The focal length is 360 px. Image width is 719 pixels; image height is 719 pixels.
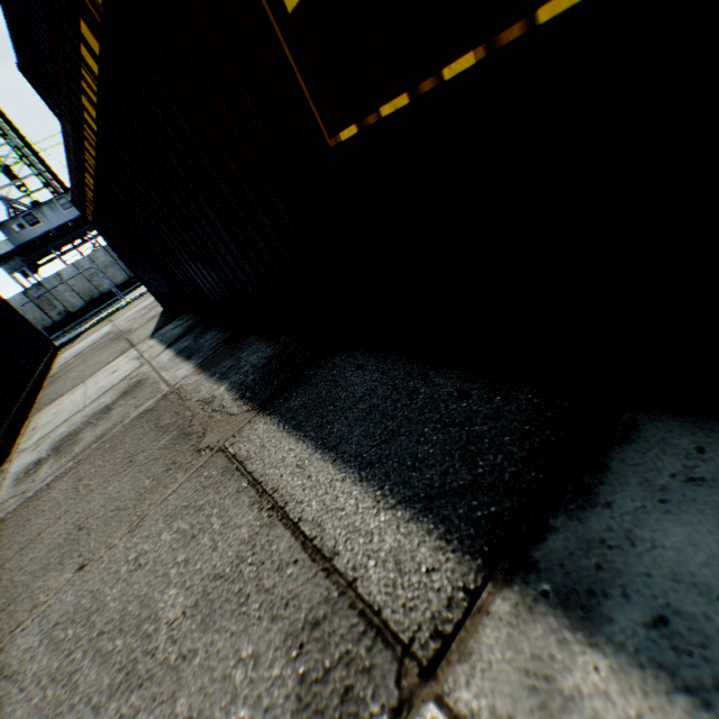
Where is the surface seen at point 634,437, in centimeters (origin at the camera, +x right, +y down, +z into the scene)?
(97, 27, 127)

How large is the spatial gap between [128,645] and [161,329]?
22.4ft

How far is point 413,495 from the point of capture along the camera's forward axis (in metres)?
1.50

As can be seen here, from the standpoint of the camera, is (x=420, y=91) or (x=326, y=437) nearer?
(x=420, y=91)

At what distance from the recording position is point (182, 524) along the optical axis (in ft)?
6.79

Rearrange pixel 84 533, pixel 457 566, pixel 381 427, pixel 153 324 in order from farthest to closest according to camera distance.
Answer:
pixel 153 324, pixel 84 533, pixel 381 427, pixel 457 566

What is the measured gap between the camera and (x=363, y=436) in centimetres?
193

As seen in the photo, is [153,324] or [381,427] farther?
[153,324]

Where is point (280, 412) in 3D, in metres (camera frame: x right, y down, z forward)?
(-0.56, 0.38, 2.54)

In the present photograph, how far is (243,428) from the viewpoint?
261 centimetres

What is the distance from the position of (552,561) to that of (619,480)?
0.36 meters

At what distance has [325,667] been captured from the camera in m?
1.15

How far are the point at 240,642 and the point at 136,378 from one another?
4834mm

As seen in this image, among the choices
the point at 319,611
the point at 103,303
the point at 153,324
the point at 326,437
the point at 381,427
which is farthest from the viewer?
the point at 103,303

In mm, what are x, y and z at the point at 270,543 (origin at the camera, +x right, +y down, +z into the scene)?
(-412, 848, 1659)

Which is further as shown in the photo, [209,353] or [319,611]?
[209,353]

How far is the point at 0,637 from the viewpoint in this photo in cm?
204

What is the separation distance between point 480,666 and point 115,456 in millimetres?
3474

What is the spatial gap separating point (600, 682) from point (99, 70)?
4.40 m

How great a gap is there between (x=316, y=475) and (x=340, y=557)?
1.63 feet

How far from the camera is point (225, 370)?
12.3 feet

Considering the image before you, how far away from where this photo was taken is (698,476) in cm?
109

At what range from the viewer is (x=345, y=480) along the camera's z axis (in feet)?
5.73
